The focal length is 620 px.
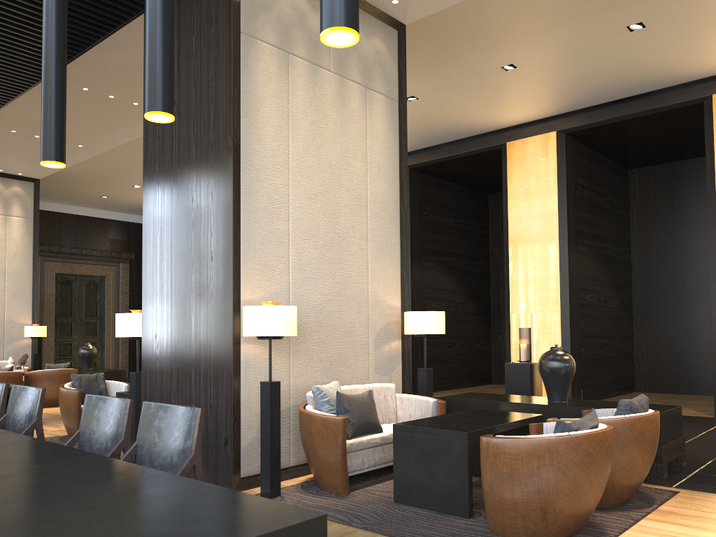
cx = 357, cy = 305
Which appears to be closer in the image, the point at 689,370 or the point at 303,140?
the point at 303,140

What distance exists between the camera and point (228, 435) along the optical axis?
4.44 metres

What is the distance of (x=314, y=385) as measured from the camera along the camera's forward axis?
16.6 ft

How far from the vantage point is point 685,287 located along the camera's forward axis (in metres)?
10.9

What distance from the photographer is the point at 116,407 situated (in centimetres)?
306

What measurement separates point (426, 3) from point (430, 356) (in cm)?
702

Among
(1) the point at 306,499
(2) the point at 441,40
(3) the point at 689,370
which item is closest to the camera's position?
(1) the point at 306,499

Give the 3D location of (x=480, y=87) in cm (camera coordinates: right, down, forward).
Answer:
(164, -291, 828)

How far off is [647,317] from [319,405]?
8696 mm

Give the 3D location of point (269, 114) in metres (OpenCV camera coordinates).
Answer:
(-0.69, -1.48, 4.80)

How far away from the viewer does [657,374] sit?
36.5 feet

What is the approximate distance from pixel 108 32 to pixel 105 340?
38.3 ft

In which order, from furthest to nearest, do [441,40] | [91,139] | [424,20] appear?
[91,139], [441,40], [424,20]

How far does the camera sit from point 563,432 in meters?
3.29

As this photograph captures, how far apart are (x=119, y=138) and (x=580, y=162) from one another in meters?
7.25

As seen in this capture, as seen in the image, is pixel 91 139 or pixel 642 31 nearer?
pixel 642 31

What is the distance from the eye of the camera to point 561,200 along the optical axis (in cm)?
937

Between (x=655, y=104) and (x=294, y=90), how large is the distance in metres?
5.86

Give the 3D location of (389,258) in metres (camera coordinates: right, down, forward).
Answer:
(0.29, -0.44, 5.85)

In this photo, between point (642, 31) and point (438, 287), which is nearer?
point (642, 31)

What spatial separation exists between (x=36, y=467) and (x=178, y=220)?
3.19 metres

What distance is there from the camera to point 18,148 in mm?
10084

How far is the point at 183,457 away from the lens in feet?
8.39
